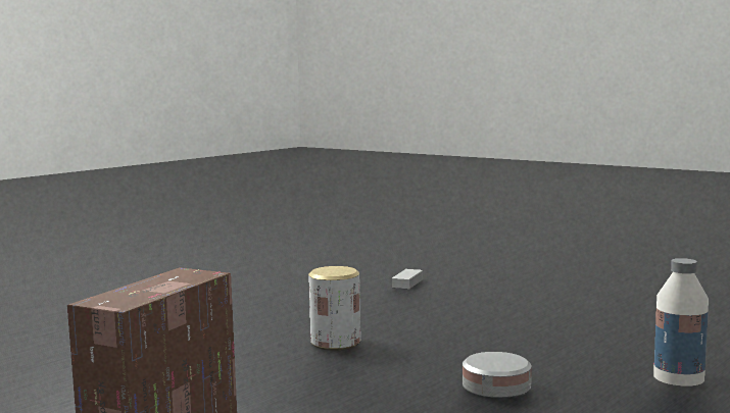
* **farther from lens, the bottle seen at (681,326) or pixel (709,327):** Pixel (709,327)
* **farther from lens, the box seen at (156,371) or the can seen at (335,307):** The can
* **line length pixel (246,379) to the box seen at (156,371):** 15 in
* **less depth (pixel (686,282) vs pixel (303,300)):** Pixel (686,282)
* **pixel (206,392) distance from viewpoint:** 33 in
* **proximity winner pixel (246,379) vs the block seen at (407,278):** Pixel (246,379)
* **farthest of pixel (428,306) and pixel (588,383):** Pixel (428,306)
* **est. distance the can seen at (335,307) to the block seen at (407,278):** 15 in
